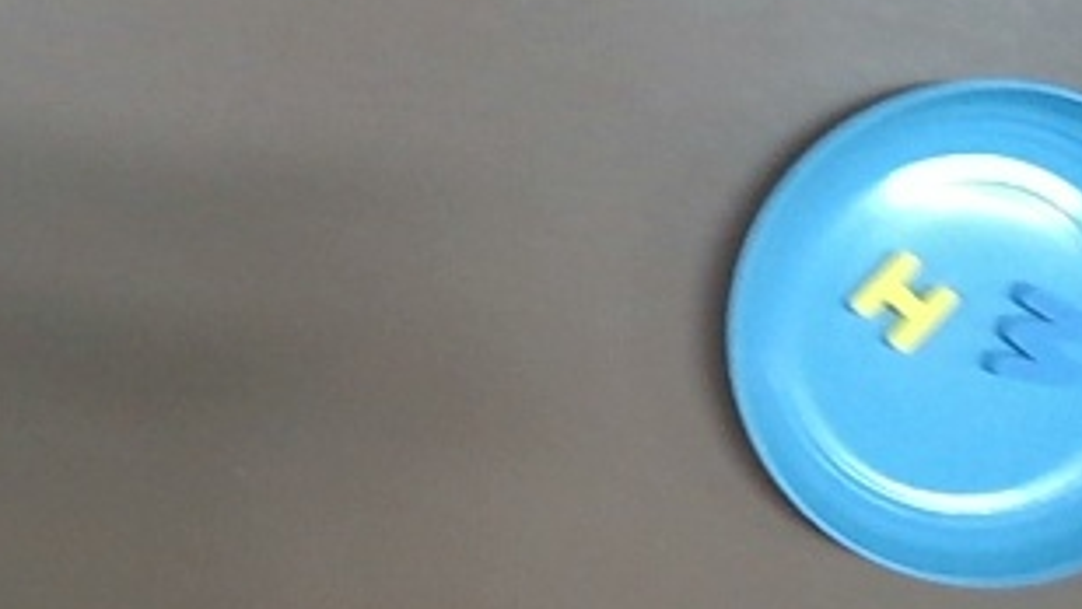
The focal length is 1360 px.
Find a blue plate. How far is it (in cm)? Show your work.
Position in the image: (992, 292)
Endpoints: (990, 82), (990, 582)
Apparent span = 582 − 82 = 500 px
Physical span ≈ 19.6 cm
Distance = focal length × physical span / apparent span = 1360 × 19.6 / 500 = 53.3 cm
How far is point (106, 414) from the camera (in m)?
0.567
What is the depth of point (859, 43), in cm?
53.8
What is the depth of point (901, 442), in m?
0.540
